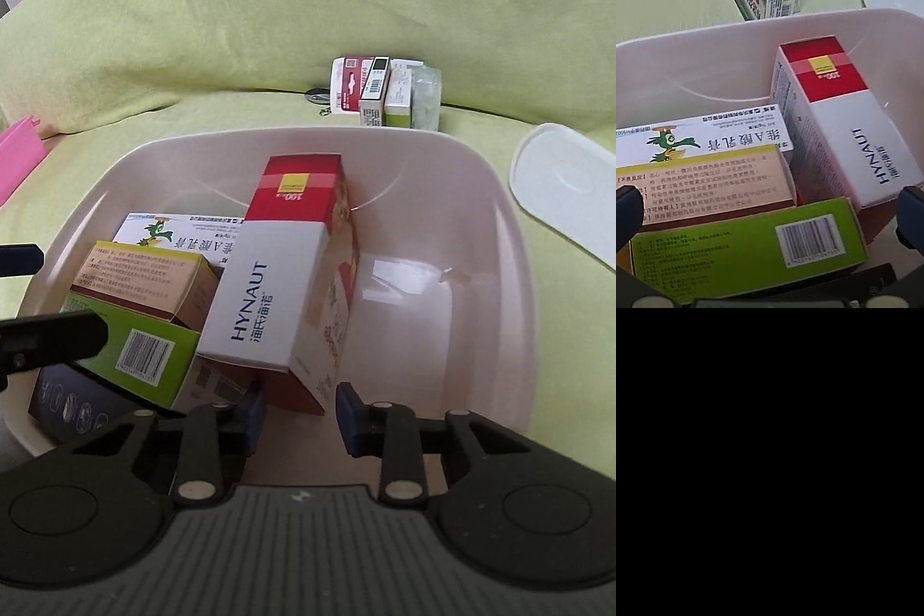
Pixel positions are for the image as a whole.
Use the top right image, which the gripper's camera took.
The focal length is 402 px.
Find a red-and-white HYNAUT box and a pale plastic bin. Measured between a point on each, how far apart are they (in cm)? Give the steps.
Red-and-white HYNAUT box: pixel (840, 122), depth ≈ 23.8 cm
Pale plastic bin: pixel (717, 32), depth ≈ 26.7 cm
Gap across the image ≈ 9.8 cm
Depth gap = 26.7 − 23.8 = 2.9 cm
Total distance = √(gap across the image² + depth gap²) = √(9.8² + 2.9²) = 10.2 cm
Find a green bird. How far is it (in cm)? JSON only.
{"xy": [667, 140], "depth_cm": 25.0}
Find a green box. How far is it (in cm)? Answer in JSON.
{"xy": [745, 245], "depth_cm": 19.0}
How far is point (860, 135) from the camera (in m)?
0.233
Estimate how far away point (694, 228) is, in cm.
19.3
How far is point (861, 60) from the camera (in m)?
0.335
